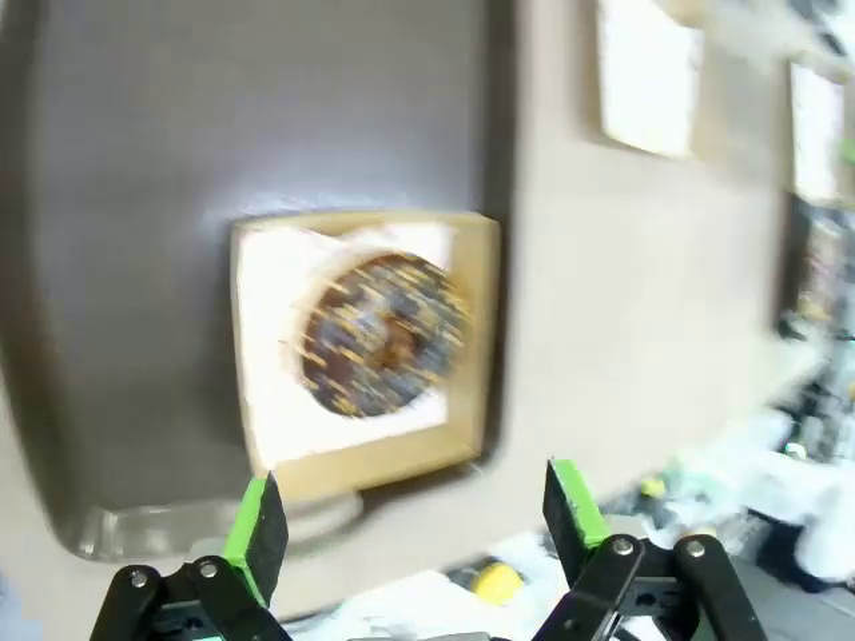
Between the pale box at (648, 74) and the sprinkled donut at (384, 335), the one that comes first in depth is the sprinkled donut.
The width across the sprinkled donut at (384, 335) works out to 9.1 centimetres.
